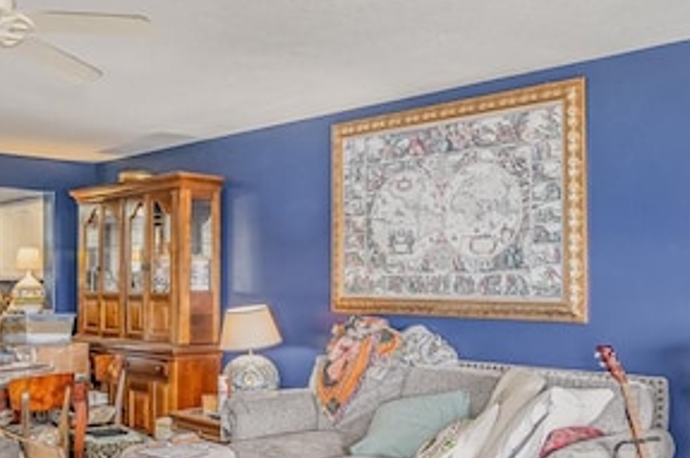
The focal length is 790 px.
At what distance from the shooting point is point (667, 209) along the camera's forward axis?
365 cm

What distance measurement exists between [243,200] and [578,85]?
2.60 meters

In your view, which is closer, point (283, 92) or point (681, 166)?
point (681, 166)

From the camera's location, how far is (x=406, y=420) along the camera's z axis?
12.5 ft

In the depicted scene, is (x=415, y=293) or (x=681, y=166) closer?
(x=681, y=166)

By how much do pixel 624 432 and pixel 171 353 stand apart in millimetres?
3243

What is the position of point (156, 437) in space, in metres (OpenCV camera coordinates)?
(-1.24, 1.37, 5.02)

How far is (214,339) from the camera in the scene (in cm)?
576

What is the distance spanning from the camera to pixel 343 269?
4.91 m

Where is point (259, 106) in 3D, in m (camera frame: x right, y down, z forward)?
(-0.54, -0.75, 4.88)

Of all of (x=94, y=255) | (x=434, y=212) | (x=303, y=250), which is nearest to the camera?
(x=434, y=212)

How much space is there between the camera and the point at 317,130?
5.15 metres

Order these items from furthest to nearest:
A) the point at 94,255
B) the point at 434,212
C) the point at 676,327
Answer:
1. the point at 94,255
2. the point at 434,212
3. the point at 676,327

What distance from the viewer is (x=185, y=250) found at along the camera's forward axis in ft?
18.3

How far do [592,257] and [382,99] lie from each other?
1.55m

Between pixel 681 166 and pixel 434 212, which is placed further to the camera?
pixel 434 212

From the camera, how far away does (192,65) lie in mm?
3887

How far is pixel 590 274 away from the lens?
3858mm

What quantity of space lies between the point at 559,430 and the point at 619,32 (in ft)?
5.55

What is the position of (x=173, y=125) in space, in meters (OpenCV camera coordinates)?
(-1.20, -0.71, 5.45)

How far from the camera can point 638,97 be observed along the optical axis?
3744 millimetres

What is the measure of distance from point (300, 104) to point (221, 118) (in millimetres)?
682

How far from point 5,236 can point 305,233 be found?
4133 mm
